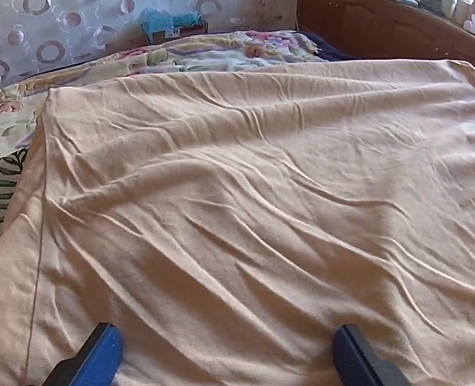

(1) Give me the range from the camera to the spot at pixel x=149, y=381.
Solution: ~10.0 centimeters
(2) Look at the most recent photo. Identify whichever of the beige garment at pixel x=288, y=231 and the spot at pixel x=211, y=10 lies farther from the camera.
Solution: the spot at pixel x=211, y=10
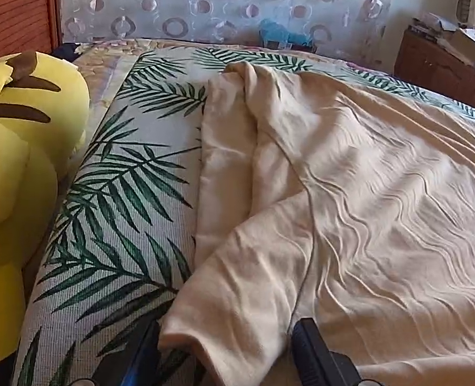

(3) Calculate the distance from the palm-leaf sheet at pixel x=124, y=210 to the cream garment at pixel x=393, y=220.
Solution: ~15.1 centimeters
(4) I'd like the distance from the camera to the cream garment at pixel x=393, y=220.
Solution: ~17.5 centimeters
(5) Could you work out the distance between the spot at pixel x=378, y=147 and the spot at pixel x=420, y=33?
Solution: ~227.0 centimeters
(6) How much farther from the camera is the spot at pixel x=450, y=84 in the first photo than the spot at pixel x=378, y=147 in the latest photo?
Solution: 5.1 centimeters
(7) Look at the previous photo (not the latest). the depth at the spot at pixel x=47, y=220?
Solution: ~13.5 centimeters
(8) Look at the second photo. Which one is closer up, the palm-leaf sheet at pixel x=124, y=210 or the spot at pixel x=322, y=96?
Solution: the palm-leaf sheet at pixel x=124, y=210
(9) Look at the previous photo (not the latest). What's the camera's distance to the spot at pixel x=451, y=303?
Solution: ~12.6 centimeters
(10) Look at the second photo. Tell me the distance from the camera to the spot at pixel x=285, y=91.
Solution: ~28.1 centimeters
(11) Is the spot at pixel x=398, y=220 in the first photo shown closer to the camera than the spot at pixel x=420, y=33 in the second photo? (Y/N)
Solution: Y
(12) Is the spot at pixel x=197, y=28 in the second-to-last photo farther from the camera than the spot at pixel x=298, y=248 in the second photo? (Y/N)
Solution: Y
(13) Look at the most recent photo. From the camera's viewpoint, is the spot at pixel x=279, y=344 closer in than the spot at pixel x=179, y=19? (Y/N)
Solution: Y
